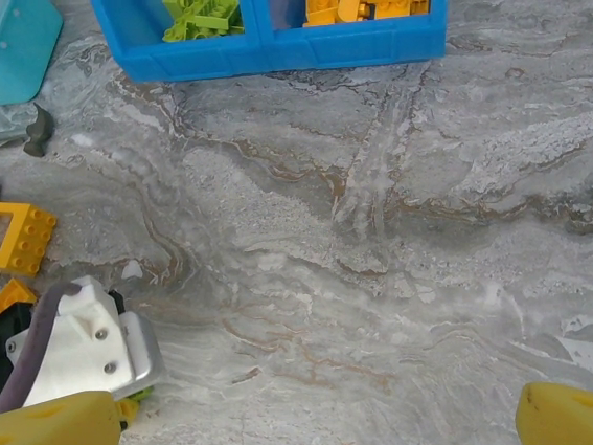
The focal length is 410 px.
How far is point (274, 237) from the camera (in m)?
0.346
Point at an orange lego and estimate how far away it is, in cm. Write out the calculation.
Position in the image: (22, 250)
Edges: (12, 272), (17, 203)
Size in pixels = sqrt((17 - 12)^2 + (272 - 203)^2) = 69 px
Physical size: about 6.6 cm
Depth = focal length * physical size / size in pixels = 410 * 6.6 / 69 = 39.2 cm
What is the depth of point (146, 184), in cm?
39.9
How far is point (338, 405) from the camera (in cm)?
28.9
